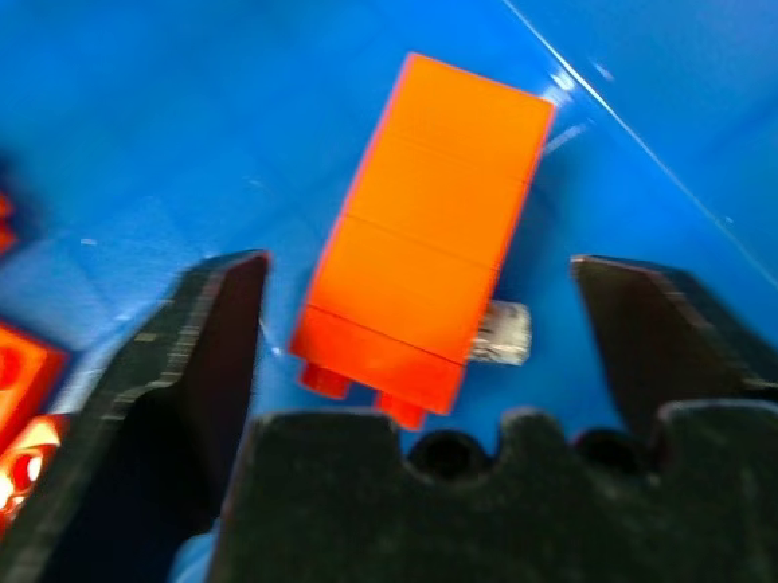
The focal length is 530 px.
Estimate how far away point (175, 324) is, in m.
0.069
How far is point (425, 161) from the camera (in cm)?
10.5
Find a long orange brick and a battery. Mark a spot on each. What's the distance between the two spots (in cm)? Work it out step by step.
Long orange brick: pixel (425, 241), depth ≈ 10.1 cm
Battery: pixel (505, 332), depth ≈ 11.3 cm
Difference in the image plane ≈ 2.6 cm
Depth difference = 11.3 − 10.1 = 1.2 cm
Straight-line distance = √(difference in the image plane² + depth difference²) = √(2.6² + 1.2²) = 2.9 cm
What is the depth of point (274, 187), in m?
0.129
